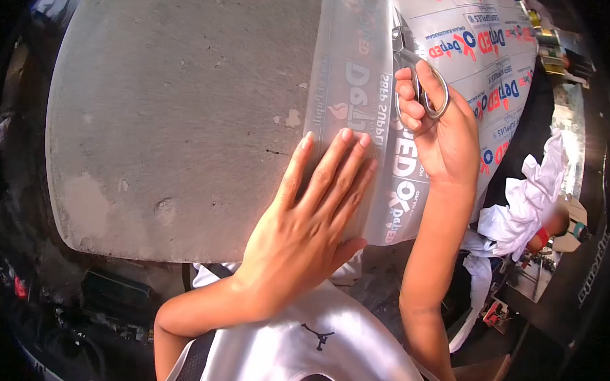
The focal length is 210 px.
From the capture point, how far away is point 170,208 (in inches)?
6.60

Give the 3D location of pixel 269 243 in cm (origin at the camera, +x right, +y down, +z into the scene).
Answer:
(-3.2, 4.9, 18.8)

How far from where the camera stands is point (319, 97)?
0.624ft

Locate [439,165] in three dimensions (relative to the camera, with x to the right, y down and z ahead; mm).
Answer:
(141, -25, 187)

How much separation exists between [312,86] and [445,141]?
139 mm

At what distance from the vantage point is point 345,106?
0.665ft

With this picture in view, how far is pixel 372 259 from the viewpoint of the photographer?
4.408 feet

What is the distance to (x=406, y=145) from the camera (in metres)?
0.244

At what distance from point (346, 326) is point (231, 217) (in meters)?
0.236

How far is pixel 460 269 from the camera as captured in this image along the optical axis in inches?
36.48

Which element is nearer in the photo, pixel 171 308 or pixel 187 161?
pixel 187 161

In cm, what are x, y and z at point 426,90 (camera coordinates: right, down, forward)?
(12.1, -9.8, 16.3)

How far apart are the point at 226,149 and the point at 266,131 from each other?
40 mm

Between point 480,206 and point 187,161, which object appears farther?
point 480,206

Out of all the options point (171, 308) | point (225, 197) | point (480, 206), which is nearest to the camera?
point (225, 197)

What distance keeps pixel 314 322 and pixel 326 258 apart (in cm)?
15.9

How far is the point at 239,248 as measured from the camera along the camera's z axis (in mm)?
205

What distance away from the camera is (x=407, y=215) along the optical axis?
266 millimetres

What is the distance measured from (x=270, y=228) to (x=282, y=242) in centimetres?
1.7

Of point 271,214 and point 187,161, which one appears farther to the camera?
point 271,214

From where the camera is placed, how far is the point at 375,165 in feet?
0.741

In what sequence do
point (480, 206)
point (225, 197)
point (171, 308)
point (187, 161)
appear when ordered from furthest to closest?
1. point (480, 206)
2. point (171, 308)
3. point (225, 197)
4. point (187, 161)

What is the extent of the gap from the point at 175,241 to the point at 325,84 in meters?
0.218
